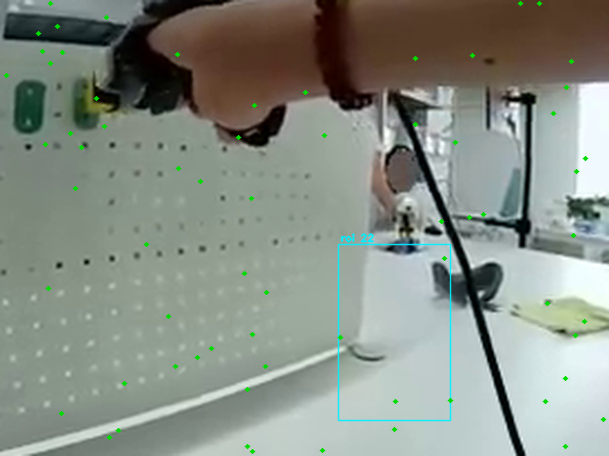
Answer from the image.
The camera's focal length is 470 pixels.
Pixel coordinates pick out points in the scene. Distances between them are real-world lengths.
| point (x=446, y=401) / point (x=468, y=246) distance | 4.8ft. |
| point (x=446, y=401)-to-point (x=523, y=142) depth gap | 5.5ft. |
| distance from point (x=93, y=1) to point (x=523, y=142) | 8.8ft. |
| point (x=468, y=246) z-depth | 6.2ft. |
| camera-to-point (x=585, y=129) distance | 16.8ft. |
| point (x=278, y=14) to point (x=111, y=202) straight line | 0.9ft. |
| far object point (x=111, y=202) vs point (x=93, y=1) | Point (x=93, y=1). |
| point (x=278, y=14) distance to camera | 0.6ft. |
